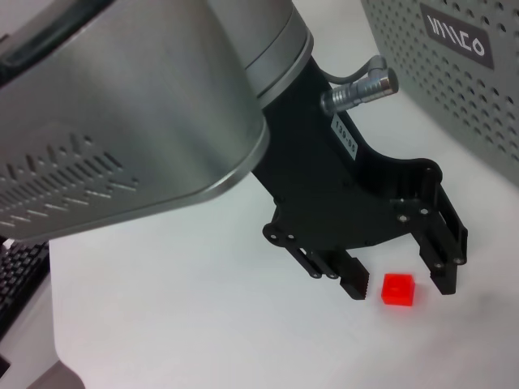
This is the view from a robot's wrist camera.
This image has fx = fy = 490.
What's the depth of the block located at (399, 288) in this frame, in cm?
approx. 27.8 cm

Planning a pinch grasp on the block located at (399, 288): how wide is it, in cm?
approx. 1.7 cm

